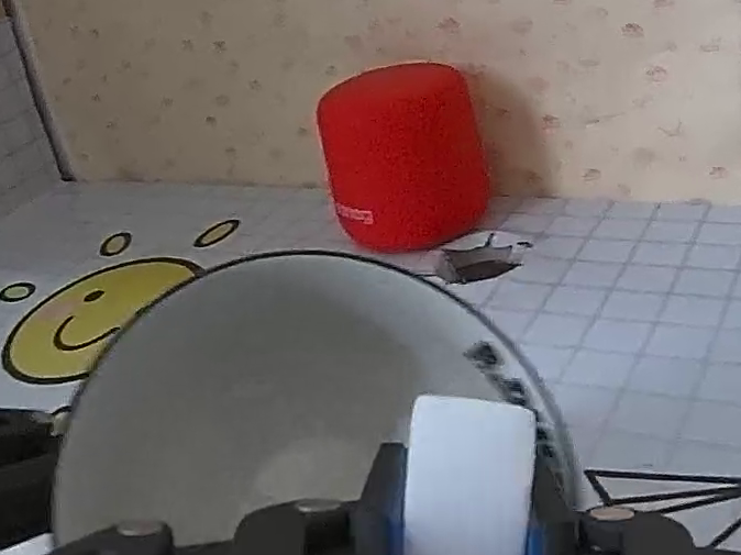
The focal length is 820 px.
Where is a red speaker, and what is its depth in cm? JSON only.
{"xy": [397, 129], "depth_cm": 37.7}
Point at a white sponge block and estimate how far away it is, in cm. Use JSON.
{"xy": [471, 451], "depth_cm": 10.9}
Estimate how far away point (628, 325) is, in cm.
31.8
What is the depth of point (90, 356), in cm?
37.3
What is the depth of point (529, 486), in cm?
10.7
